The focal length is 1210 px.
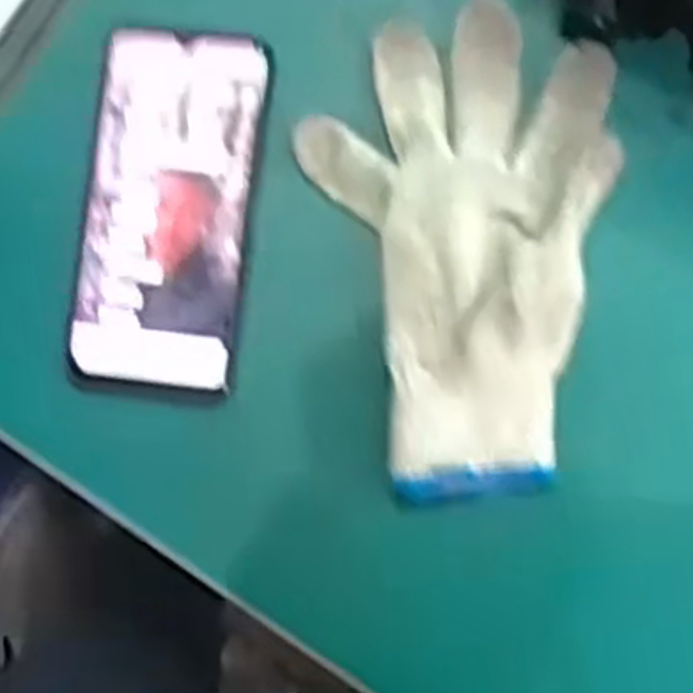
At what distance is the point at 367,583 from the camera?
22.02 inches

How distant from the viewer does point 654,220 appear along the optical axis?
0.551 metres

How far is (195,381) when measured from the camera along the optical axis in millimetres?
535

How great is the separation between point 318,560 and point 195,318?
126 mm

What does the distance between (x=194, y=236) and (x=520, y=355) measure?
0.503 ft

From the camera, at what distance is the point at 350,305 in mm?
551

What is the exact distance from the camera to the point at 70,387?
54.7 cm

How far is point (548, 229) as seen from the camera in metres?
0.521

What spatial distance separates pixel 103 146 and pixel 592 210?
0.721ft

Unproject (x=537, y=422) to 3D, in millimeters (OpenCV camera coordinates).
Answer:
(82, 33, 525)

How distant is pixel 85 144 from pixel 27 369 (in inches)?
4.18

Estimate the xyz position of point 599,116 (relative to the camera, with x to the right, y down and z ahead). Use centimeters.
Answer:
(11.0, -10.0, 53.6)

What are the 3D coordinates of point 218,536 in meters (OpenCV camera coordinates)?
(-0.059, 0.087, 0.549)

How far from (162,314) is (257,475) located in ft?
0.282

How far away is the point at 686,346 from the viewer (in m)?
0.564

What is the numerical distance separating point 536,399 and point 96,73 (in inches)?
9.65

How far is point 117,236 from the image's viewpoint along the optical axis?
0.544m

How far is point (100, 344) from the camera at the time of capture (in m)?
0.540
